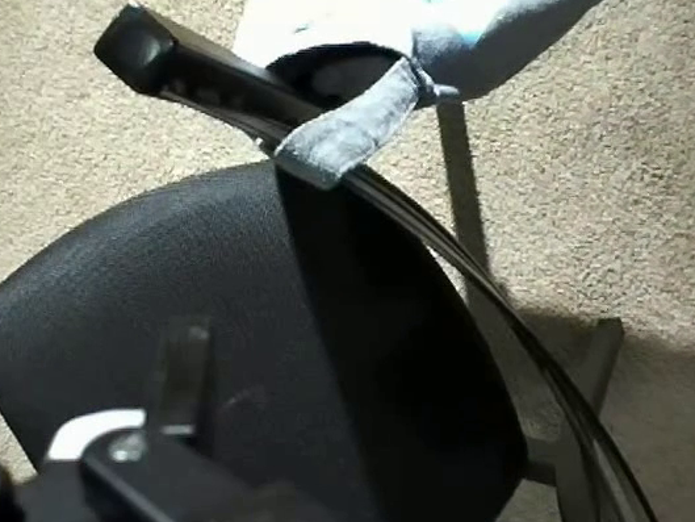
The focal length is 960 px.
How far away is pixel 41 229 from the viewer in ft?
4.216

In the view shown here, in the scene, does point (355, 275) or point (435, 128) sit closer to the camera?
point (355, 275)

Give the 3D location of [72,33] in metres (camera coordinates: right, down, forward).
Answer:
(-0.352, -0.291, 1.218)

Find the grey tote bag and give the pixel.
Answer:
(461, 23)

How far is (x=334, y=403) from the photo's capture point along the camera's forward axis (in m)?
0.775

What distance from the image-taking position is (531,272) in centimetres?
114.0

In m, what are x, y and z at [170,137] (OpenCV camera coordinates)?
(-0.225, -0.156, 1.210)

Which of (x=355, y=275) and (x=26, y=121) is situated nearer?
(x=355, y=275)

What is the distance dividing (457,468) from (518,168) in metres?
0.452

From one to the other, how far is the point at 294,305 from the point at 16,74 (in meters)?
0.684

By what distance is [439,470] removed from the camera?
2.560 ft

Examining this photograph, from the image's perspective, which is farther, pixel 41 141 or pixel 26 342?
pixel 41 141

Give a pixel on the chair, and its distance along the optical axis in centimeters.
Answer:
[245, 293], 77.4 centimeters

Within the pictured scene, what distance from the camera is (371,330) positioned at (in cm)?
76.0

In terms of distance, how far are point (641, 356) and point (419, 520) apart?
45.0 centimetres

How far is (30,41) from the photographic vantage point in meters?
1.235

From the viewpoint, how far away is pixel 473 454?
77.9 centimetres

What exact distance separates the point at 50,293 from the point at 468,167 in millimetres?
517

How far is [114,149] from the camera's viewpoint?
1.232 meters
